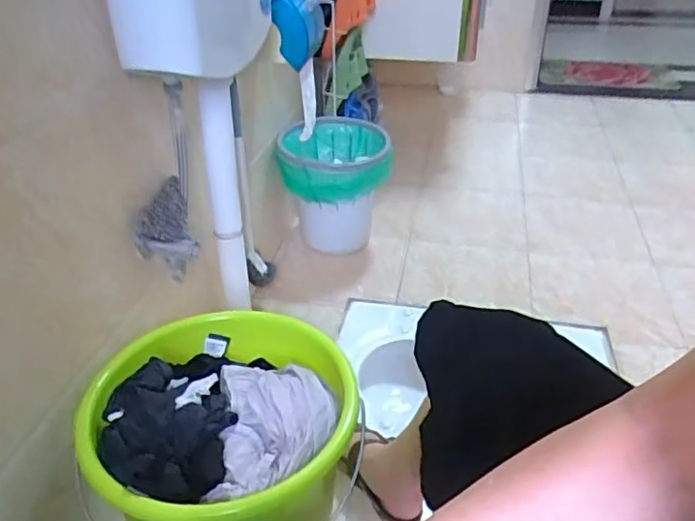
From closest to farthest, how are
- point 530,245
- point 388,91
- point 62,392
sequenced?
point 62,392
point 530,245
point 388,91

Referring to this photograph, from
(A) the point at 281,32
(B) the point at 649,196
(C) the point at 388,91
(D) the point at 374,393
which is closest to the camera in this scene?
(A) the point at 281,32

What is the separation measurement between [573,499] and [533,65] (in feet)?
8.250

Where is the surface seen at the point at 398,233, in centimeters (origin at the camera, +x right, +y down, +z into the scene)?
(13.3, -6.9, 155.0)

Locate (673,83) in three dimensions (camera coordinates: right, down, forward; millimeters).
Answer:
(1337, -726, 2453)

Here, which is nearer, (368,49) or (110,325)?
(110,325)

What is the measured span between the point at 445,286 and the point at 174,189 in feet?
2.524

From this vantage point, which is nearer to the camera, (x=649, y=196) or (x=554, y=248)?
(x=554, y=248)

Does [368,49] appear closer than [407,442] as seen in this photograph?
No

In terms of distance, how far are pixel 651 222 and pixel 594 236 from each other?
0.514ft

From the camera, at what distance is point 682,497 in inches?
13.16

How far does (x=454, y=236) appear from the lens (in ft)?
4.924

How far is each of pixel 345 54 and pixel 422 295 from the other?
0.603 m

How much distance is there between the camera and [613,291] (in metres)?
1.328

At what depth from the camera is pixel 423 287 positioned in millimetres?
1393

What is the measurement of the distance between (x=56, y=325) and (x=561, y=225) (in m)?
1.290

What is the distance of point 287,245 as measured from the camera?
4.616 feet

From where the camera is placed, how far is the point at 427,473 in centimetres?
68.6

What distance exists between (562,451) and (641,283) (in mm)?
1142

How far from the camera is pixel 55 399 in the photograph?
0.687 meters

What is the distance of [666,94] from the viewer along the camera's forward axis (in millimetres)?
2405

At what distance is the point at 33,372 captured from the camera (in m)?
0.647

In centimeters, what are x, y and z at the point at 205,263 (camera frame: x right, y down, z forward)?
(-23.4, 0.6, 98.4)
